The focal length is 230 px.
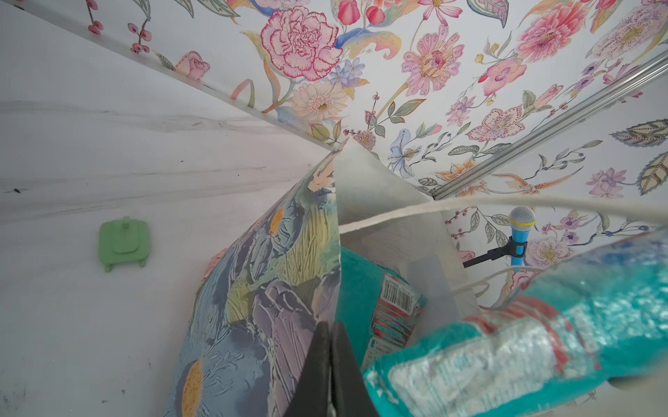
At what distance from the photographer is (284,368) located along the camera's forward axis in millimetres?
101

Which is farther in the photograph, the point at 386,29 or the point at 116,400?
the point at 386,29

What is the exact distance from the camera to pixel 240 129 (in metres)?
0.474

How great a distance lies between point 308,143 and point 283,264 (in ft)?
1.643

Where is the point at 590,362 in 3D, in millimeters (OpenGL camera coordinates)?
(130, -75, -117)

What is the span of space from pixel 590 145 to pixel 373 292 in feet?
2.948

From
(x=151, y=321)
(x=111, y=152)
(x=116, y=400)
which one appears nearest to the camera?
(x=116, y=400)

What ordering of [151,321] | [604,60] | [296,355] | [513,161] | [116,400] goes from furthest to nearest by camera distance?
[513,161] → [604,60] → [151,321] → [116,400] → [296,355]

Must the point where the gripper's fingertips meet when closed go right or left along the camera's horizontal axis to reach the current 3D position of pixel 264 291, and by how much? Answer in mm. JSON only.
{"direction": "left", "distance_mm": 35}

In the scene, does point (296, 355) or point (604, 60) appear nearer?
point (296, 355)

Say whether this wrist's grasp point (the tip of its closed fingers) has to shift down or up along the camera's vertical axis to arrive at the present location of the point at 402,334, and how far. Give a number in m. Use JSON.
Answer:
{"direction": "down", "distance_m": 0.047}

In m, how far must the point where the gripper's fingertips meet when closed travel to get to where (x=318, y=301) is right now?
0.014

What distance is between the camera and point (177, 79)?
1.465 feet

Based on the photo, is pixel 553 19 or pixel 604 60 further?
pixel 604 60

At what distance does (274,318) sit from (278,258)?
0.028 metres

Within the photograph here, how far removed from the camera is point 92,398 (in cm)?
21.2

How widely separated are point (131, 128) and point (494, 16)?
696 mm

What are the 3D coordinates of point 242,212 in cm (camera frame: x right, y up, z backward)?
(-14.8, -1.5, -39.2)

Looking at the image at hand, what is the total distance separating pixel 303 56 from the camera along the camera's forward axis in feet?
1.599

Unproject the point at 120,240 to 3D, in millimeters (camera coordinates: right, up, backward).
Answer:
(-241, -40, -268)

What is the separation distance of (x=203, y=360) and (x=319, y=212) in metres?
0.121

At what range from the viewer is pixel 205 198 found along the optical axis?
36.3 centimetres

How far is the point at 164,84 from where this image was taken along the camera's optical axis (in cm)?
41.0

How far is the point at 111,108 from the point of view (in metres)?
0.337

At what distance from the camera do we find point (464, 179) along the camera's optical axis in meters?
0.919

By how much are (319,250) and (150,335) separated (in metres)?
0.264

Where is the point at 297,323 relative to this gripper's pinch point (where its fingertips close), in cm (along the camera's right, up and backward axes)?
(-1.4, 0.1, -0.9)
